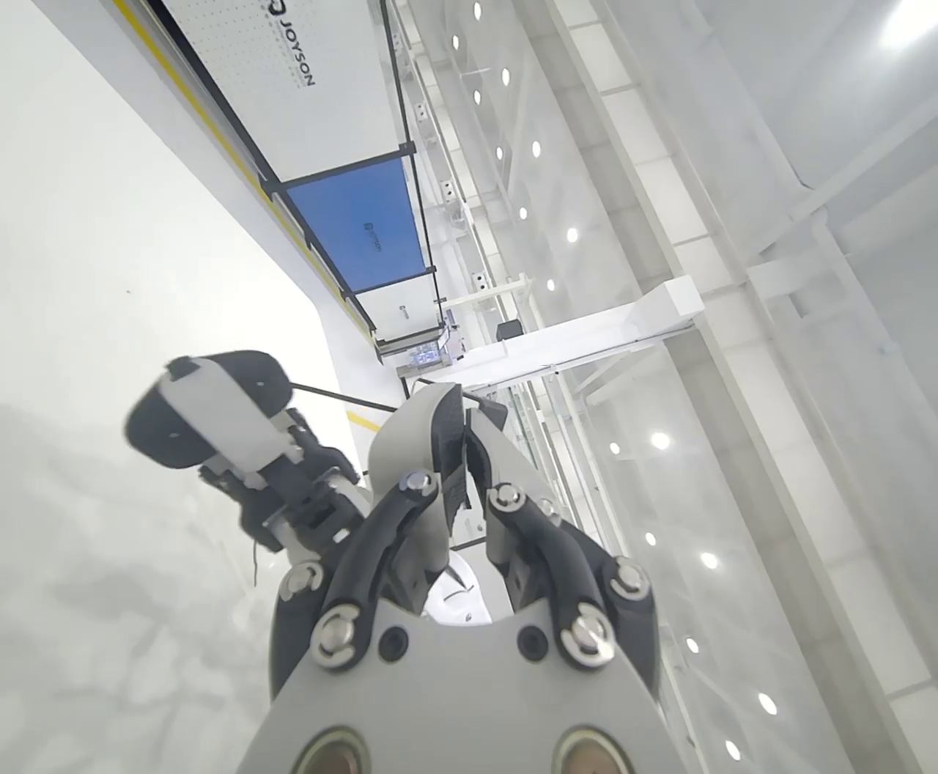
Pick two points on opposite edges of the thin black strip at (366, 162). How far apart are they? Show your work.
Physical size: about 73.1 cm
Opposite edges: (282, 188), (415, 147)
Apparent size = sqrt((415 - 282)^2 + (188 - 147)^2) = 139 px
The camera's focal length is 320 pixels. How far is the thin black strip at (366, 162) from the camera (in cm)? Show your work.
Depth = focal length * physical size / apparent size = 320 * 73.1 / 139 = 168.3 cm
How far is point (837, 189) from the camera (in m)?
2.15
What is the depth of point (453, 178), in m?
4.61
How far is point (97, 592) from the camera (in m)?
0.17
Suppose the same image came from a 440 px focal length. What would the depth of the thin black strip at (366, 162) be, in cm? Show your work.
Depth = focal length * physical size / apparent size = 440 * 73.1 / 139 = 231.4 cm
